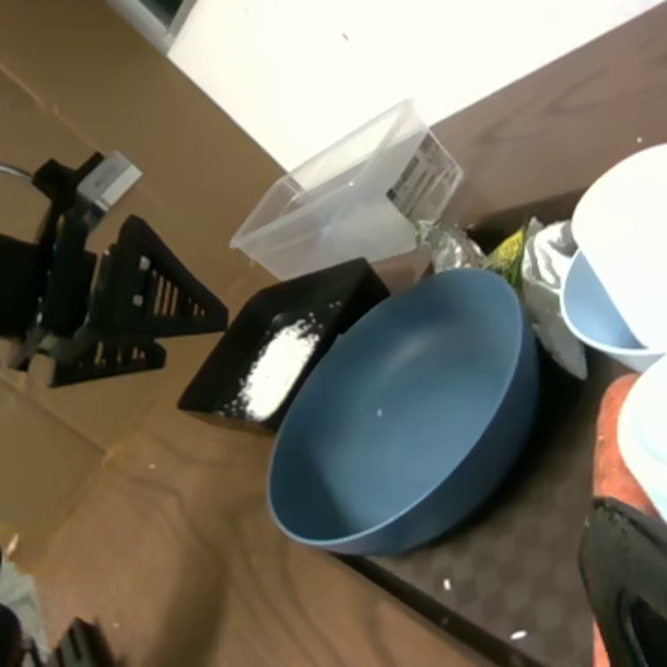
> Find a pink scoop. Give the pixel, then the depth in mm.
Not found
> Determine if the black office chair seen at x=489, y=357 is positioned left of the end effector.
Not found
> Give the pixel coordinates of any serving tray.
x=503, y=603
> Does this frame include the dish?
Yes
